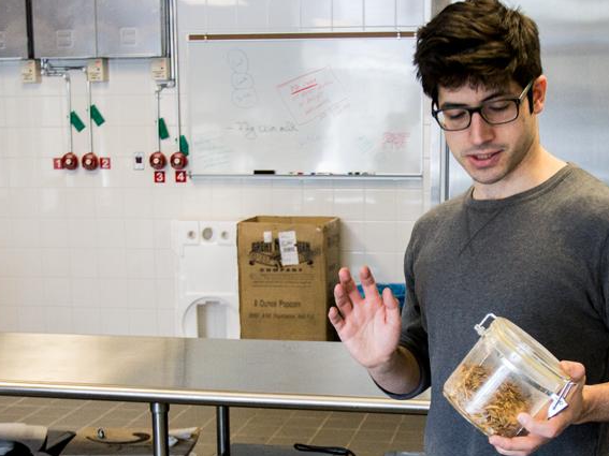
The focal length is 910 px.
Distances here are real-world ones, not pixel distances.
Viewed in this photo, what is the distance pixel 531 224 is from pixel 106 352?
1481 mm

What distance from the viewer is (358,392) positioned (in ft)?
6.77

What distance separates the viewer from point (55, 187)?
5.74 meters

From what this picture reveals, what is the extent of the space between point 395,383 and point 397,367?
0.04 meters

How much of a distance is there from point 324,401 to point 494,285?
27.5 inches

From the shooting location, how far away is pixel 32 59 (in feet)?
18.4

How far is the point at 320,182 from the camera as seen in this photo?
5379 mm

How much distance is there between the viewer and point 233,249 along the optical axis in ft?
17.2

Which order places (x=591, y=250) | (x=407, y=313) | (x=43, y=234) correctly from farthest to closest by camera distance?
1. (x=43, y=234)
2. (x=407, y=313)
3. (x=591, y=250)

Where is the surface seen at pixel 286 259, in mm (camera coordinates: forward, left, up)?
(4858, 97, -167)

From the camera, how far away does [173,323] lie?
5.67 m

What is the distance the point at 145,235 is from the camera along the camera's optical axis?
565 centimetres

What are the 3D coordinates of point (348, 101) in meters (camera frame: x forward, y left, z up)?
(5.23, -0.25, 0.73)

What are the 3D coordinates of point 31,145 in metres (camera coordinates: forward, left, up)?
(5.75, 1.71, 0.52)

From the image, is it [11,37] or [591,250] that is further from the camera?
[11,37]

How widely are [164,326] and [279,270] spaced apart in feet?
3.84

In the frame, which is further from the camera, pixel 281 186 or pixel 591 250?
pixel 281 186

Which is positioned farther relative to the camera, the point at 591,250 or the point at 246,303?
the point at 246,303

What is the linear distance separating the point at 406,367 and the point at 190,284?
3.85m

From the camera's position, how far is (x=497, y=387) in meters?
1.24

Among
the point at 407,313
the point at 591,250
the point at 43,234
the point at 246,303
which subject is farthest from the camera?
the point at 43,234

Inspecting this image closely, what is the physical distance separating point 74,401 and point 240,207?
1.47m

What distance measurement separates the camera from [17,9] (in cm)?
550
